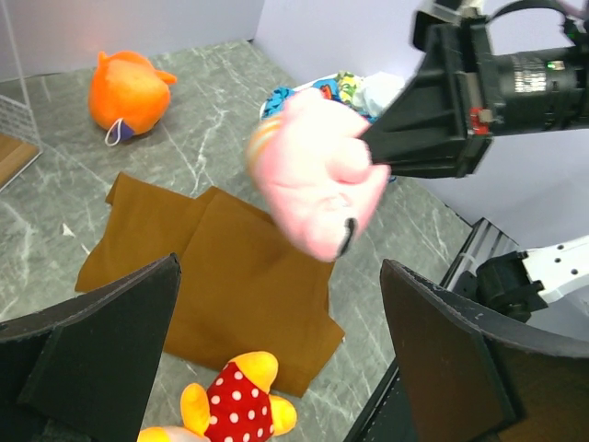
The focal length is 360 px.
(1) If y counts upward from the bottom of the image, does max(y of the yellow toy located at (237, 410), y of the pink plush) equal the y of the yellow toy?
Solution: no
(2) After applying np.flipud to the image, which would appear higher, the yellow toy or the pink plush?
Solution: the yellow toy
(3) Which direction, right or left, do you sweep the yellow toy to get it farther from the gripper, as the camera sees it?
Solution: left
